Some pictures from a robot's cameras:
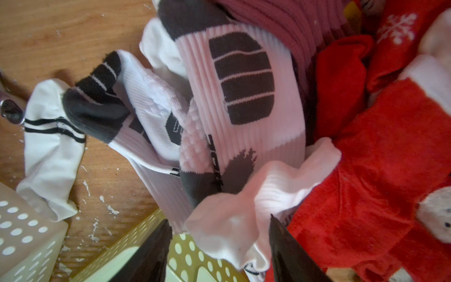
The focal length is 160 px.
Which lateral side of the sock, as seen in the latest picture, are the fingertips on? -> right
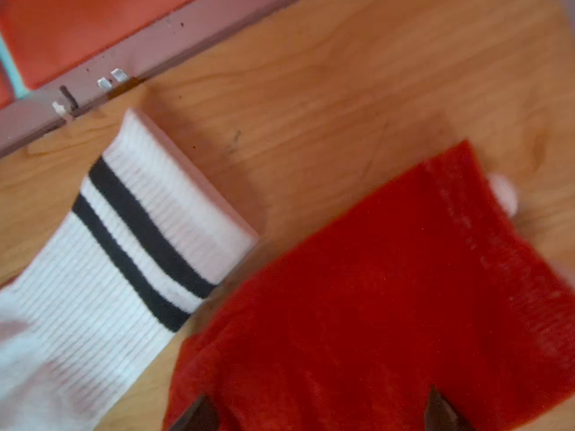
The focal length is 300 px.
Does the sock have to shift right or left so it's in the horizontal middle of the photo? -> right
